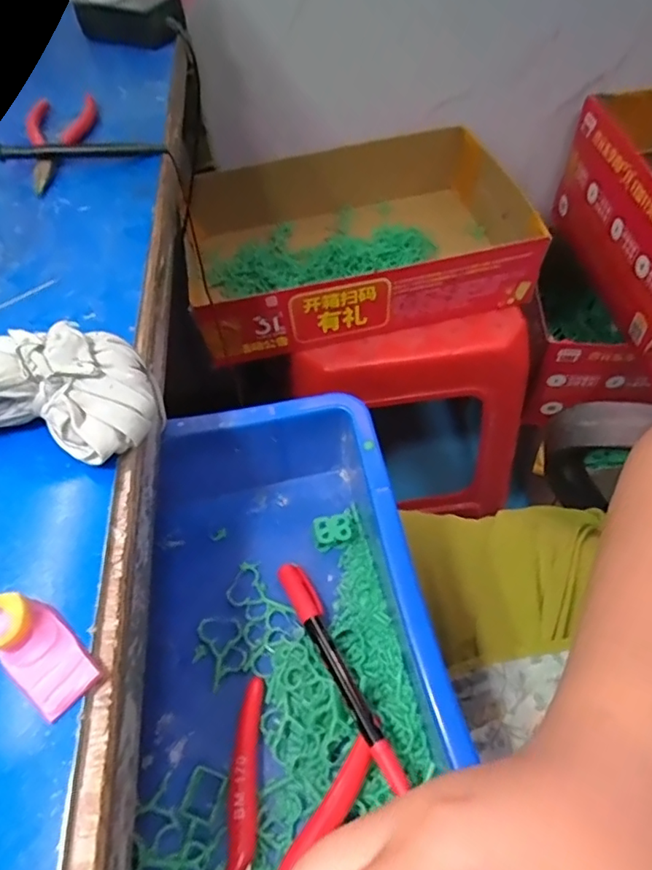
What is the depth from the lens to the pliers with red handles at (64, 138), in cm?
41.9
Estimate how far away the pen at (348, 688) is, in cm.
31.5
